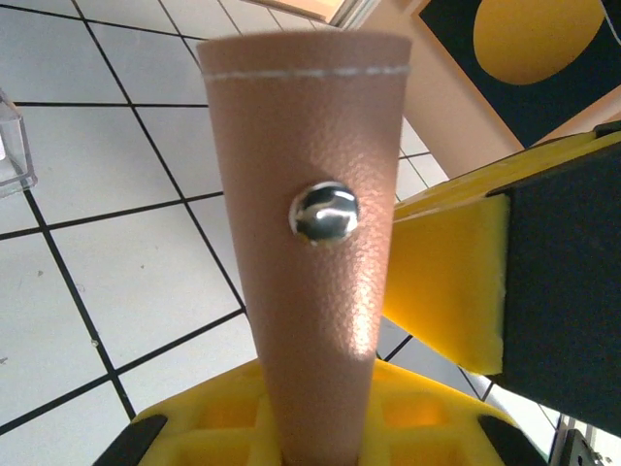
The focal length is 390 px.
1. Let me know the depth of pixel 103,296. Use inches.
9.3 inches
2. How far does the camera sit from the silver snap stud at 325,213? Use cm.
3.6 centimeters
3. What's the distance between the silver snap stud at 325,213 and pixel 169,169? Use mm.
308 millimeters
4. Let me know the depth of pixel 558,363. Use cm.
6.6 centimeters
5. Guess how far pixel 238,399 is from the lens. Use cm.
7.1 centimeters
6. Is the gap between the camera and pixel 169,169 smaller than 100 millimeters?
no
